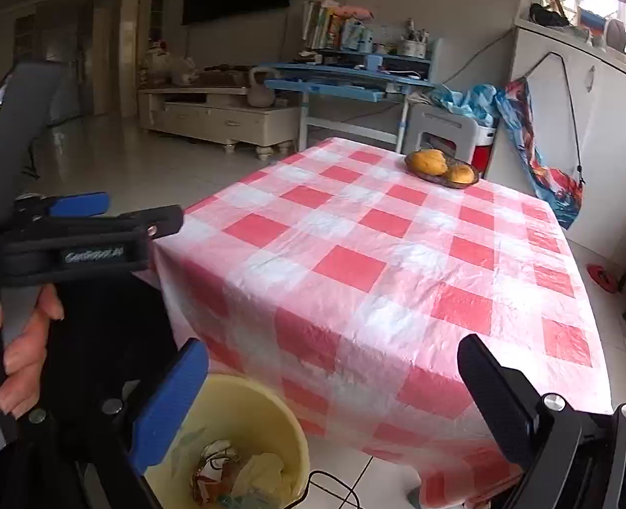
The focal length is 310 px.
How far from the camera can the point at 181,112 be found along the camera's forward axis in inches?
77.64

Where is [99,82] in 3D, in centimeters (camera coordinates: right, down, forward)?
(-318.4, -249.2, 318.9)

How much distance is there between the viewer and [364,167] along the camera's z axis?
1.754 ft

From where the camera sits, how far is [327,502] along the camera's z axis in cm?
41.5

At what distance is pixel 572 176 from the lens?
965mm

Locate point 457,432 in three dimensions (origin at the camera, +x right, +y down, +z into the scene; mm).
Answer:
(121, 154, 211)

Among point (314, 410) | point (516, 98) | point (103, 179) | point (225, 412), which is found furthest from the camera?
point (103, 179)

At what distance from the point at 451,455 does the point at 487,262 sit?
216 mm

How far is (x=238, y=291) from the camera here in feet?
0.854

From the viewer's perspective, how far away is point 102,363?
230 millimetres

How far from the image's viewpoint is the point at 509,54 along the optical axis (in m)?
1.039

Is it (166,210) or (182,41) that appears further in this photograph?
(182,41)

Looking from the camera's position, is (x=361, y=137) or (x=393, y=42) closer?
(x=393, y=42)

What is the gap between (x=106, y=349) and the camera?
0.798ft

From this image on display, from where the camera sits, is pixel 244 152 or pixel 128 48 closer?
pixel 244 152

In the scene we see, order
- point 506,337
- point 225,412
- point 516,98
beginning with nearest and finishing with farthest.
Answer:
point 506,337 → point 225,412 → point 516,98

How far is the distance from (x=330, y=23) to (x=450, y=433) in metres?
1.806

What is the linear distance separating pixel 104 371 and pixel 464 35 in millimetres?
1782

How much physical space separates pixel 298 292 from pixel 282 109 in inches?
63.70

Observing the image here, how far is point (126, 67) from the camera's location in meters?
2.870

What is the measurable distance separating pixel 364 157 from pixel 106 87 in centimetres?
477.0

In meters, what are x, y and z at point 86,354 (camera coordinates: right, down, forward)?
(-0.207, 0.090, 0.213)

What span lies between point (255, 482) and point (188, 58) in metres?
2.662
